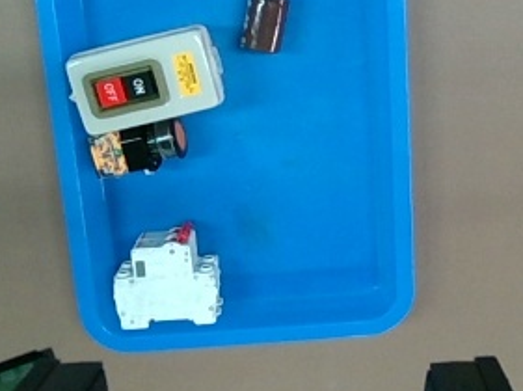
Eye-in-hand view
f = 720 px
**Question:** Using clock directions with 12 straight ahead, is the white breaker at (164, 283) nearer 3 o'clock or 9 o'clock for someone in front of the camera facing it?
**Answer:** 3 o'clock

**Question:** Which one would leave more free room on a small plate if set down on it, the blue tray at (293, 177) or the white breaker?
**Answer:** the white breaker

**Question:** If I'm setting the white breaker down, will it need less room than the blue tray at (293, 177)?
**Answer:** yes

